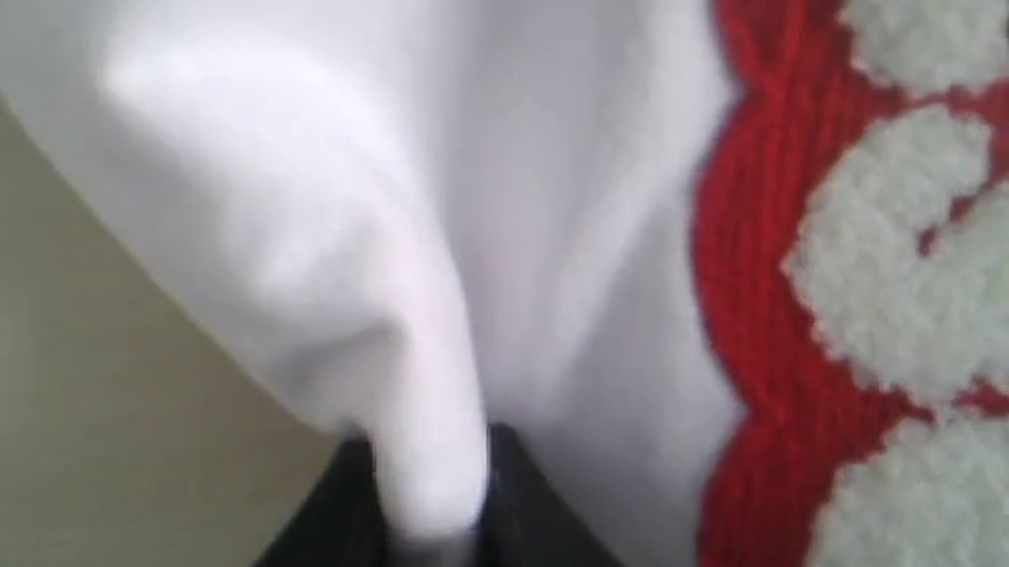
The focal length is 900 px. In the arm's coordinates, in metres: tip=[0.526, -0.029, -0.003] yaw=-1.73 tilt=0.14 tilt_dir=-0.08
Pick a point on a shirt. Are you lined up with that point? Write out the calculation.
Shirt: pixel (432, 443)
Spot straight below the gripper: (430, 495)
Error right in the image ~ 0.001 m
Error up in the image ~ 0.014 m
Image right, in the arm's axes = (cos(yaw), sin(yaw)) = (cos(-1.73), sin(-1.73)) = (-0.159, -0.987)
Image up, in the arm's axes = (-sin(yaw), cos(yaw)) = (0.987, -0.159)
Move = error right * image right + error up * image up = 0.001 * (-0.159, -0.987) + 0.014 * (0.987, -0.159) = (0.014, -0.003) m
Target = tip + move = (0.526, -0.029) + (0.014, -0.003) = (0.540, -0.032) m
Length of the move = sqrt(0.014**2 + (-0.003)**2) = 0.014 m
Lined up (within 0.02 m)? 0.014 < 0.02, so yes
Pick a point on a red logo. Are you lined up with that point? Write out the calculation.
Red logo: pixel (762, 316)
Spot straight below the gripper: (430, 495)
Error right in the image ~ 0.042 m
Error up in the image ~ 0.025 m
Image right, in the arm's axes = (cos(yaw), sin(yaw)) = (cos(-1.73), sin(-1.73)) = (-0.159, -0.987)
Image up, in the arm's axes = (-sin(yaw), cos(yaw)) = (0.987, -0.159)
Move = error right * image right + error up * image up = 0.042 * (-0.159, -0.987) + 0.025 * (0.987, -0.159) = (0.018, -0.045) m
Target = tip + move = (0.526, -0.029) + (0.018, -0.045) = (0.544, -0.074) m
Length of the move = sqrt(0.018**2 + (-0.045)**2) = 0.048 m
Lined up (within 0.02 m)? 0.048 >= 0.02, so no
